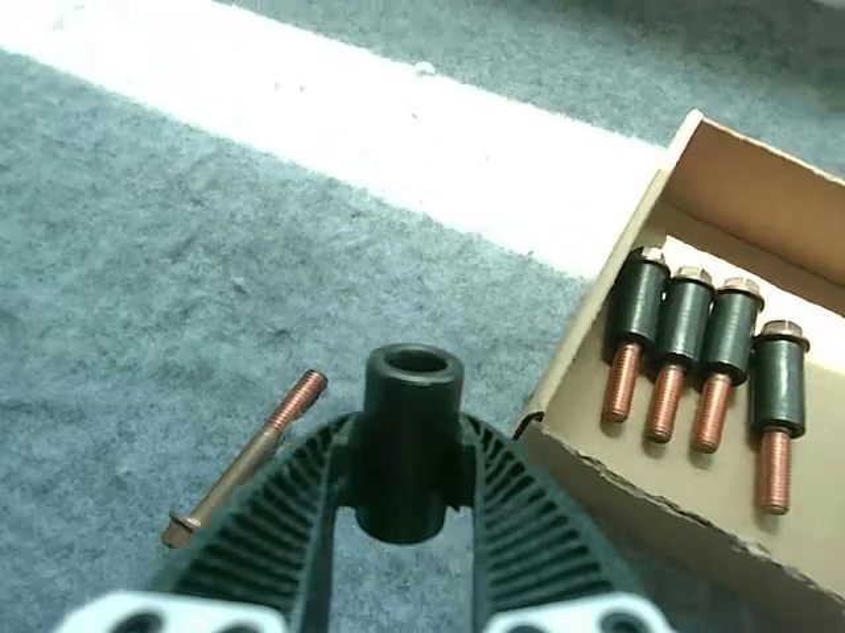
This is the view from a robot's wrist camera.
Of the box seen at [740, 173] and the bolt seen at [247, 456], the camera is closer to the bolt.
A ruler laid along the black sleeve seen at [411, 437] would read about 3.8 cm.
